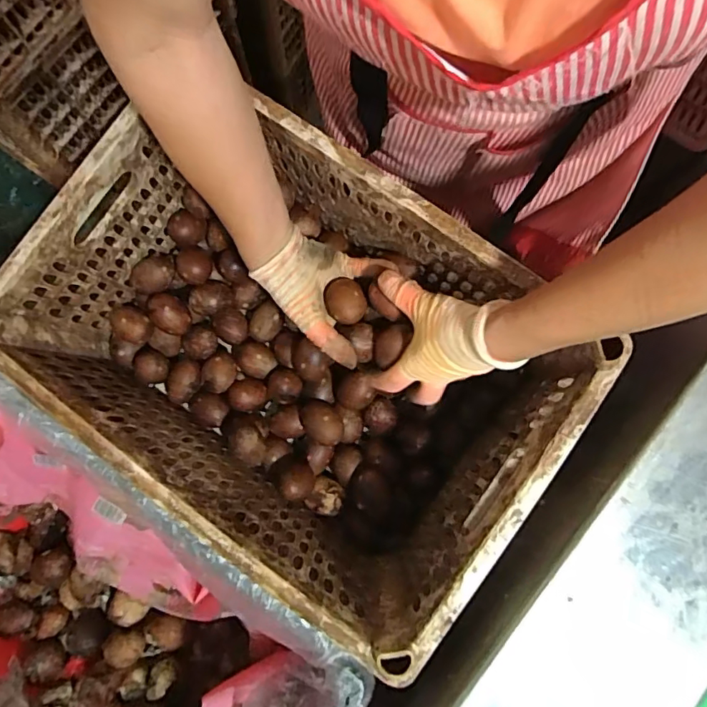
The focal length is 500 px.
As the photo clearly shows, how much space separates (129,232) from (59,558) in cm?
34.0

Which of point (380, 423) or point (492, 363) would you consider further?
point (380, 423)

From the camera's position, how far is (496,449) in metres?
0.460

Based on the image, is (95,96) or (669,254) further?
(95,96)

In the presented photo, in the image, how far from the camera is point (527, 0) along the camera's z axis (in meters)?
0.188

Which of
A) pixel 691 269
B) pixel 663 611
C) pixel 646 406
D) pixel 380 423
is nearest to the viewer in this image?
pixel 691 269

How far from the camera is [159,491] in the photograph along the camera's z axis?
0.368 m

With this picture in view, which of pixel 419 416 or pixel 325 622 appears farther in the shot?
pixel 419 416

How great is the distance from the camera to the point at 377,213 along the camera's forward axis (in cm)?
43.8

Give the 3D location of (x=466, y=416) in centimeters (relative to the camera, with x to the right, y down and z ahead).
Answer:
(11.6, 6.5, 52.8)

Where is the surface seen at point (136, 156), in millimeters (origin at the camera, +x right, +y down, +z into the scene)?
(-191, -174, 419)

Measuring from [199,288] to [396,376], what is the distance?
0.773 feet

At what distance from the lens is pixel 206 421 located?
1.779 feet

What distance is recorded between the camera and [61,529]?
20.93 inches

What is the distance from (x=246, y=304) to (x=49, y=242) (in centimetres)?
21.7

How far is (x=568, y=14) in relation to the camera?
194mm

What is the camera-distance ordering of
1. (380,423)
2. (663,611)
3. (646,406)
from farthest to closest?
(380,423), (646,406), (663,611)

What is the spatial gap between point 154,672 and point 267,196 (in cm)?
48.6

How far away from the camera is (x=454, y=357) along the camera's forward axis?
383mm

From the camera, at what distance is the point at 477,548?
0.366 meters

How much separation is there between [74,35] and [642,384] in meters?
0.736

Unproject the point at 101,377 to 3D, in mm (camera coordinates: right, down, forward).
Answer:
(-251, 23, 480)

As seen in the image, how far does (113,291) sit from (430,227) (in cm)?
34.2
